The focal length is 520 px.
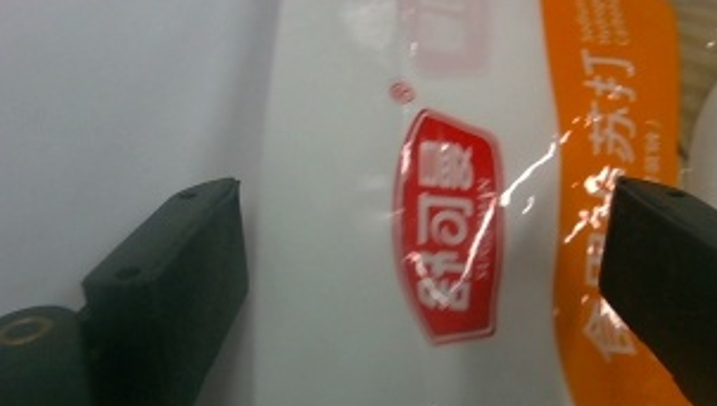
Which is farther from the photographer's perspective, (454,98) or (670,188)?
(454,98)

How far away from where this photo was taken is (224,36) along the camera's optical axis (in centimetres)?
12.4

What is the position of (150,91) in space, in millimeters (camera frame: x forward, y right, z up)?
(114, -45, 24)

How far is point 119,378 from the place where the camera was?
67 mm

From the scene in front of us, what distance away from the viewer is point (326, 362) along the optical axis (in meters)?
0.10

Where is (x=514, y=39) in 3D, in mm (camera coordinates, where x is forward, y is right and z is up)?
(116, 35, 37)

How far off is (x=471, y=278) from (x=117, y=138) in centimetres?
7.7

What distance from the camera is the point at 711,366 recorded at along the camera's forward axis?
71mm

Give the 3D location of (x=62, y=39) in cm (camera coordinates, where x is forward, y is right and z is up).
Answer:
(11.3, -6.2, 3.4)

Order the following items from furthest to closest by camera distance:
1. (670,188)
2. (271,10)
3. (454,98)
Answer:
(271,10) > (454,98) > (670,188)

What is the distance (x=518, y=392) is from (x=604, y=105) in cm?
6.6

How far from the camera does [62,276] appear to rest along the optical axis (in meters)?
0.10

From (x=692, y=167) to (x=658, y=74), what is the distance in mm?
24

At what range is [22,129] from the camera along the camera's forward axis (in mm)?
104

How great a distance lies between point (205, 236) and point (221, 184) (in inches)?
0.60

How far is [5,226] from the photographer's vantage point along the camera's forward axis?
9.7cm

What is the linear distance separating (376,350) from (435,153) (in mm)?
40

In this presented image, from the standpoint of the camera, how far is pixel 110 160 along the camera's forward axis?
10.7 cm

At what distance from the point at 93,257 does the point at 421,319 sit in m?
0.06

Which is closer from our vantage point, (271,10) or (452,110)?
(452,110)

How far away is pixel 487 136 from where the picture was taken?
10.6 cm

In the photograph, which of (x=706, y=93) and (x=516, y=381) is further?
(x=706, y=93)

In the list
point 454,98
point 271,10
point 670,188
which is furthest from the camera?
point 271,10
